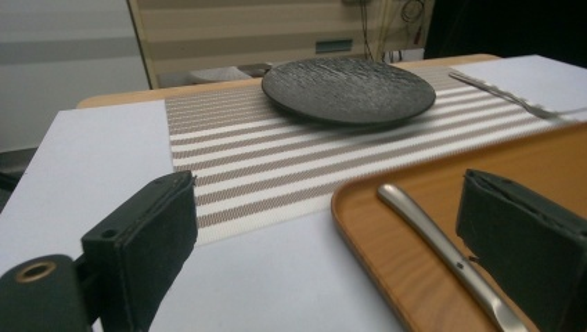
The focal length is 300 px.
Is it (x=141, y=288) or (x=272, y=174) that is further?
(x=272, y=174)

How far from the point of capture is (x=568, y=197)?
0.231m

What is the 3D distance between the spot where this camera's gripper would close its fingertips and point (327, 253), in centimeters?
8.8

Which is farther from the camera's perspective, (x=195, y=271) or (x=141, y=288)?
(x=195, y=271)

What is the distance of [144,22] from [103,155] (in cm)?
114.0

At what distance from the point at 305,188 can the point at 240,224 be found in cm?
6.0

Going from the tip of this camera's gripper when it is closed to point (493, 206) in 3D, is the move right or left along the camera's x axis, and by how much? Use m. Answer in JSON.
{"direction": "right", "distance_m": 0.042}

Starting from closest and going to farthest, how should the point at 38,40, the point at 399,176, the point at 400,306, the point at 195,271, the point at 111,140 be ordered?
the point at 400,306 < the point at 195,271 < the point at 399,176 < the point at 111,140 < the point at 38,40

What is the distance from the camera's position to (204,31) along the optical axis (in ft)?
4.200

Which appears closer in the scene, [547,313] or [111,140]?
[547,313]

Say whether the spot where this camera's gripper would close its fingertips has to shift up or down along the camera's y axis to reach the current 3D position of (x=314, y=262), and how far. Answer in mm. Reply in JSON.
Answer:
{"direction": "down", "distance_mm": 51}

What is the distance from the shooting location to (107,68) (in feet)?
3.870

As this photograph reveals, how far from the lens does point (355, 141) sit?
0.971 ft

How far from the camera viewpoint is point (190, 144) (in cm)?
28.7

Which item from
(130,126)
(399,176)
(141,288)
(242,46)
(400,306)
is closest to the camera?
(141,288)

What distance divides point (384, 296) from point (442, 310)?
0.100 ft

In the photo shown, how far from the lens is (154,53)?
4.093ft

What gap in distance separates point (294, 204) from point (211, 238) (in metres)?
0.063

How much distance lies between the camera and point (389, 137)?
0.997 feet

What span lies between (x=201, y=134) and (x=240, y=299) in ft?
0.611

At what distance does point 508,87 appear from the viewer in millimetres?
436

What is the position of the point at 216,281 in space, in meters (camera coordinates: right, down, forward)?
(-0.044, 0.065, 0.169)

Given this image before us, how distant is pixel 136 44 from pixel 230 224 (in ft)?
4.108

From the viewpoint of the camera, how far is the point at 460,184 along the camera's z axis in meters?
0.241

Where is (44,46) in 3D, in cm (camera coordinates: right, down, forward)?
(-89.3, -42.8, 106.7)

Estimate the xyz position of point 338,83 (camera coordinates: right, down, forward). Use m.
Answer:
(0.059, -0.111, 0.406)

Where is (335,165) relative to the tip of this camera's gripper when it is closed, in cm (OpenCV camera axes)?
(2.6, -0.8, 15.0)
